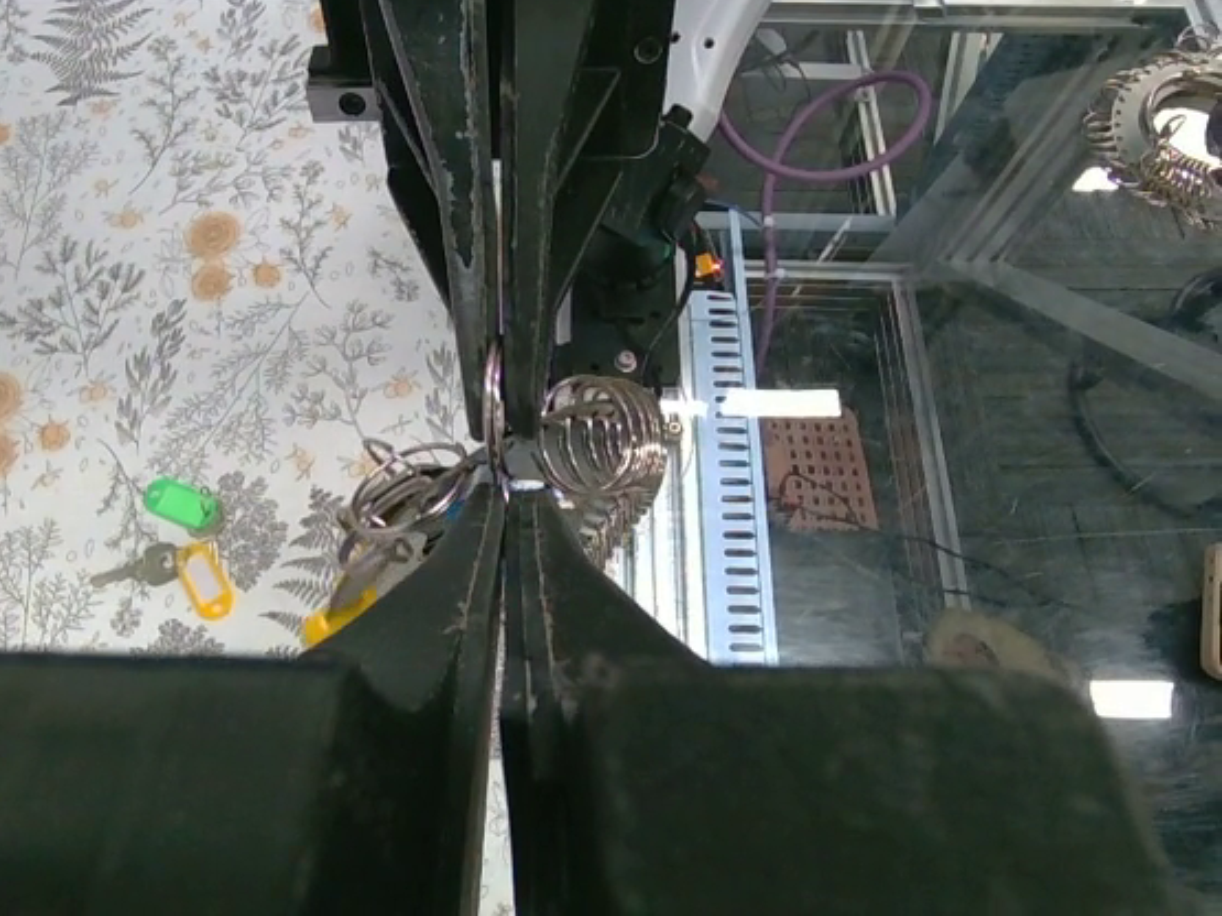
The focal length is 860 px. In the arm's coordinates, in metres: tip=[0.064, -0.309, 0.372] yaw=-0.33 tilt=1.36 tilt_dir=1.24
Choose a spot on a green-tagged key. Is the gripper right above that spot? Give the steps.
Green-tagged key: at (172, 498)
Spot straight below the gripper: (513, 738)
Gap right in the image ≈ -0.209 m
Gap up in the image ≈ 0.138 m
Image right, in the arm's axes = (cos(yaw), sin(yaw)) = (cos(-0.33), sin(-0.33)) = (0.946, -0.324)
Image up, in the arm's axes = (-sin(yaw), cos(yaw)) = (0.324, 0.946)
Move = gap right · image right + gap up · image up = -0.209 · (0.946, -0.324) + 0.138 · (0.324, 0.946) = (-0.153, 0.198) m
Target = tip + move = (0.064, -0.309) + (-0.153, 0.198) = (-0.089, -0.111) m
Length of the move = √((-0.153)² + 0.198²) = 0.250 m
Lined up (within 0.02 m)? 0.250 ≥ 0.02, so no
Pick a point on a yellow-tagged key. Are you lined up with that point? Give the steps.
Yellow-tagged key: at (201, 573)
Spot straight below the gripper: (513, 738)
Gap right in the image ≈ -0.186 m
Gap up in the image ≈ 0.093 m
Image right, in the arm's axes = (cos(yaw), sin(yaw)) = (cos(-0.33), sin(-0.33)) = (0.946, -0.324)
Image up, in the arm's axes = (-sin(yaw), cos(yaw)) = (0.324, 0.946)
Move = gap right · image right + gap up · image up = -0.186 · (0.946, -0.324) + 0.093 · (0.324, 0.946) = (-0.146, 0.148) m
Target = tip + move = (0.064, -0.309) + (-0.146, 0.148) = (-0.082, -0.161) m
Length of the move = √((-0.146)² + 0.148²) = 0.208 m
Lined up (within 0.02 m)? 0.208 ≥ 0.02, so no
